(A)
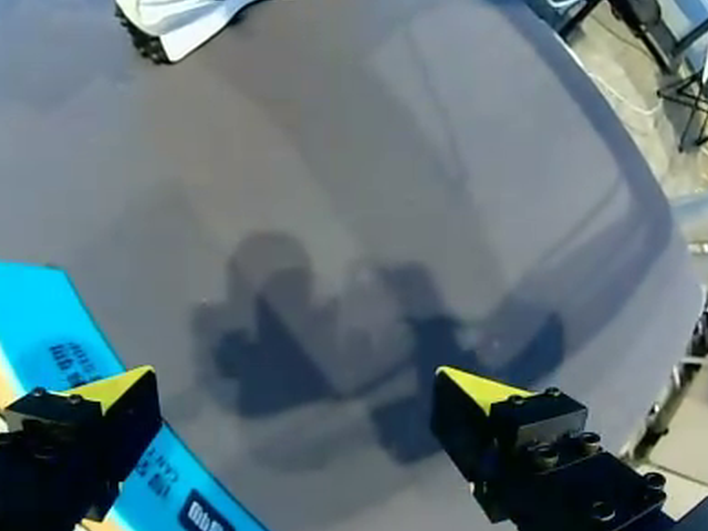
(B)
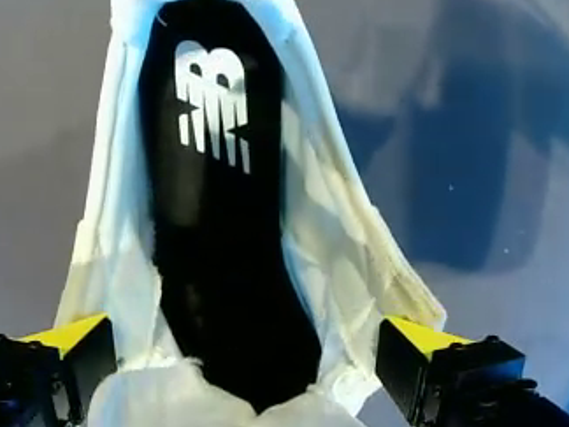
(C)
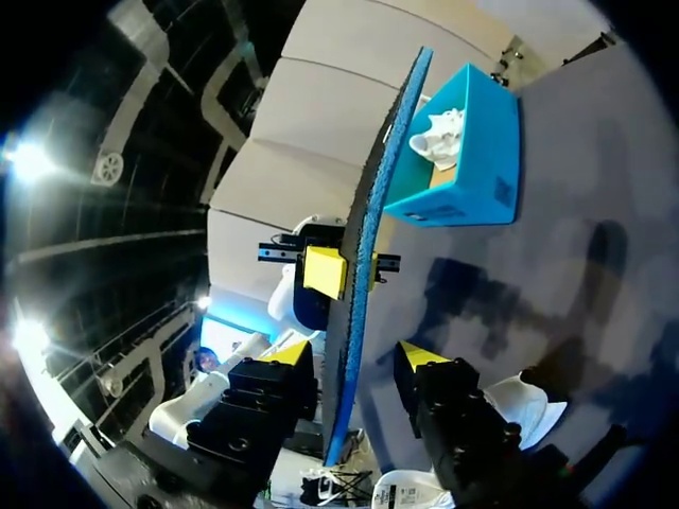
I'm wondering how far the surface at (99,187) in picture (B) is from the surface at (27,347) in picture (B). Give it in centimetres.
5.4cm
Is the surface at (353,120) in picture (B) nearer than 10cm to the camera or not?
No
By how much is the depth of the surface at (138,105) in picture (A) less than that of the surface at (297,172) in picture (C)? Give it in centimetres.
131.2cm
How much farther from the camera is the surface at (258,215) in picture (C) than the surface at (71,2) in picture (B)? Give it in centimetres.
130.5cm
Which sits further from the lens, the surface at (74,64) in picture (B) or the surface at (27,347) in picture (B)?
The surface at (74,64) in picture (B)
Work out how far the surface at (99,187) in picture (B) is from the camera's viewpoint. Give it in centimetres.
10.3cm
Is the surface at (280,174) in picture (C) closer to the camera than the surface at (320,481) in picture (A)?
No
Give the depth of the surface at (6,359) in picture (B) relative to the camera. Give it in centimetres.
5.9cm
